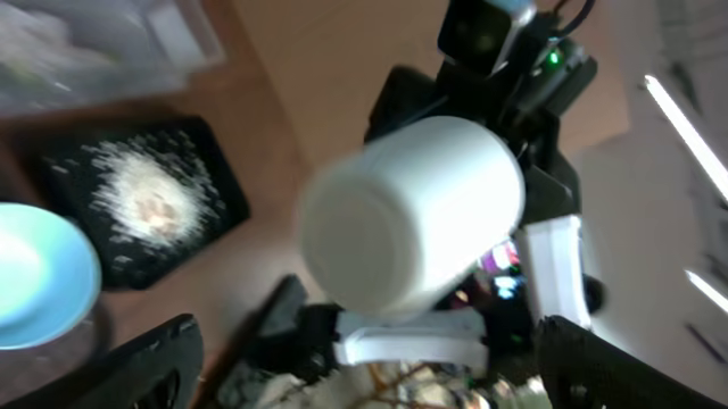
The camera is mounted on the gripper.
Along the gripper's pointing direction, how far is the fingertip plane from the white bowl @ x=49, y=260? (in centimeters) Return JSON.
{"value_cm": 22.2}
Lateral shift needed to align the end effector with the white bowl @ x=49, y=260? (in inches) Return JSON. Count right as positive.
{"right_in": -12.1}
